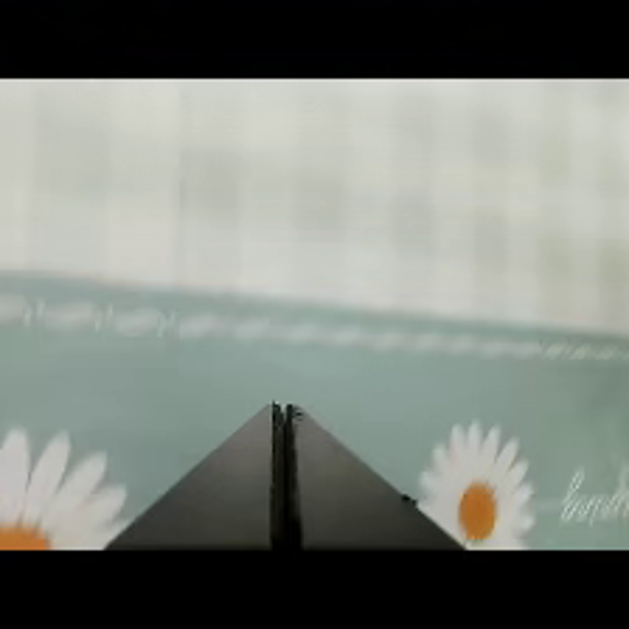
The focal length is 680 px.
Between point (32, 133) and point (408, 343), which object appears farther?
point (408, 343)

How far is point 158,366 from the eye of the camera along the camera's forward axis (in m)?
0.36

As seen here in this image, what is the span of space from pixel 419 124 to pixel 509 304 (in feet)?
0.50

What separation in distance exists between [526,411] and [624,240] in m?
0.19

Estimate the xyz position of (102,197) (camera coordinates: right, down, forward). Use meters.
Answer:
(-0.098, -0.066, 0.346)

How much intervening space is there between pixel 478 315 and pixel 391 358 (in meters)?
0.09

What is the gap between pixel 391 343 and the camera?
449 millimetres

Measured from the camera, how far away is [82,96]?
1.116 feet

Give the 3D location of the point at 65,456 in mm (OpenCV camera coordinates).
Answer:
(-111, 64, 330)

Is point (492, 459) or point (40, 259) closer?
point (40, 259)

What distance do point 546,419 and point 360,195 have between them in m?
0.24

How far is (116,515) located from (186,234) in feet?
0.50

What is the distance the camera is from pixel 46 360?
328mm

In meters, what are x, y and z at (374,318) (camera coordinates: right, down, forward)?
(0.053, -0.004, 0.443)

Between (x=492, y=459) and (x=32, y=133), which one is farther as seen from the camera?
(x=492, y=459)

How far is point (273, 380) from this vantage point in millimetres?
397

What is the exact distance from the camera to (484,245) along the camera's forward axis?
498 millimetres

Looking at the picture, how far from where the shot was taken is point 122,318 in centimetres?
35.0

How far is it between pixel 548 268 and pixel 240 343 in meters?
0.28

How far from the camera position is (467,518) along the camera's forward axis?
0.47m

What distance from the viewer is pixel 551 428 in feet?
1.73
